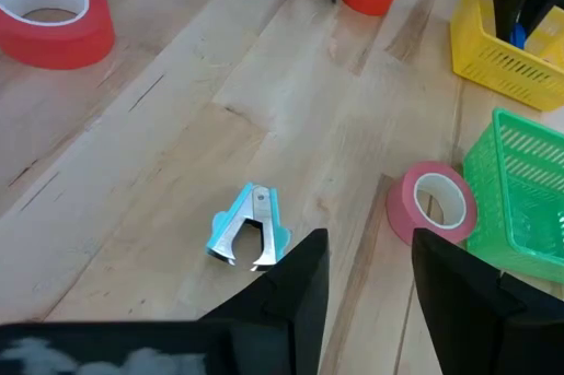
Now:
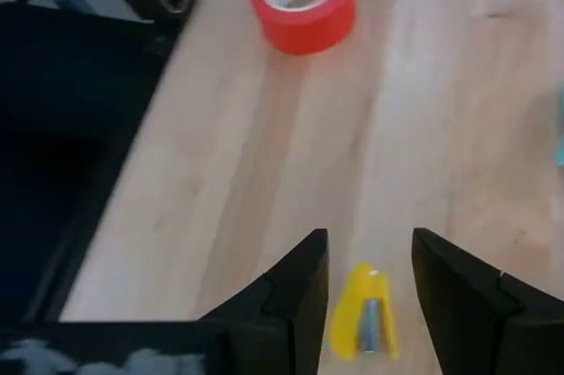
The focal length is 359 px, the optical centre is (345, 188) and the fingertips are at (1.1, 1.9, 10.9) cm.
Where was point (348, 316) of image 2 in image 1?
out of view
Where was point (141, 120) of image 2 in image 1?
out of view
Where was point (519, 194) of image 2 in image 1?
[160, 268]
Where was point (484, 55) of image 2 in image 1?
[203, 138]
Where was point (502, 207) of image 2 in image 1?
[137, 276]
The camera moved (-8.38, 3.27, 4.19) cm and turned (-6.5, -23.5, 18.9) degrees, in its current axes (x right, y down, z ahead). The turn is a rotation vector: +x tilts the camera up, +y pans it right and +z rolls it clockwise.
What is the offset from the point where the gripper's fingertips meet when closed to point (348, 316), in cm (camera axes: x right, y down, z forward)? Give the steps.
In image 1: out of view, so can't triangulate
Estimated depth ≈ 16.1 cm
Right of the camera = (x - centre x) × depth / focal length = (348 - 345) × 16.1 / 359 = 0.1 cm
Down from the camera = (y - centre y) × depth / focal length = (316 - 188) × 16.1 / 359 = 5.7 cm
Offset = (right, down, depth) - fingertips = (0.1, 5.7, 16.1) - (1.1, 1.9, 10.9) = (-1.0, 3.8, 5.2) cm
Would the fingertips close on that exact spot? no
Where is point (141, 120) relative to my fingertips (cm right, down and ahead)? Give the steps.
In image 1: out of view, so can't triangulate
Estimated depth ≈ 22.2 cm
Right of the camera = (x - centre x) × depth / focal length = (141 - 345) × 22.2 / 359 = -12.6 cm
Down from the camera = (y - centre y) × depth / focal length = (120 - 188) × 22.2 / 359 = -4.2 cm
Offset = (right, down, depth) - fingertips = (-12.6, -4.2, 22.2) - (1.1, 1.9, 10.9) = (-13.7, -6.1, 11.3) cm
Would the fingertips close on that exact spot? no
